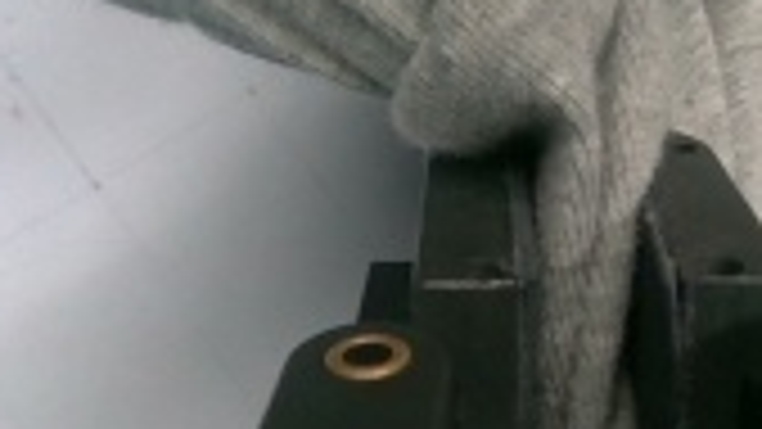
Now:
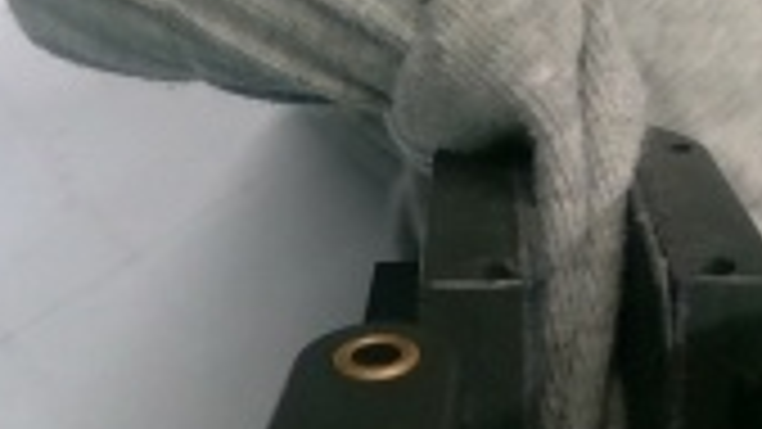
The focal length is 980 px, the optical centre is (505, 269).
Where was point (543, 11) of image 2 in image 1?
moved
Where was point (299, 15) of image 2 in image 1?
moved
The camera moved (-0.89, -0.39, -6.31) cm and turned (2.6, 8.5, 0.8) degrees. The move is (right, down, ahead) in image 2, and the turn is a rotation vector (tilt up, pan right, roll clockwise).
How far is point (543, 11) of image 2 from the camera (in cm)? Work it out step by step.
Same point in image 1: it moved, so can't triangulate
Depth by eye ≈ 10.1 cm
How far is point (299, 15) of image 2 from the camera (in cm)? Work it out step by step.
Same point in image 1: it moved, so can't triangulate
Depth by eye ≈ 10.5 cm
